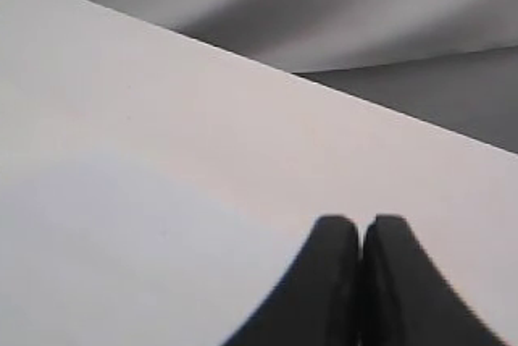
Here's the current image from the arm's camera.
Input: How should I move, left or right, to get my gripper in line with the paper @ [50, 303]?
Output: Left.
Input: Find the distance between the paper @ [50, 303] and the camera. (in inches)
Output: Approximately 17.6 inches.
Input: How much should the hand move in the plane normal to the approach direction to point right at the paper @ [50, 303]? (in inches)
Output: Left: 6.5 inches, down: 7.6 inches.
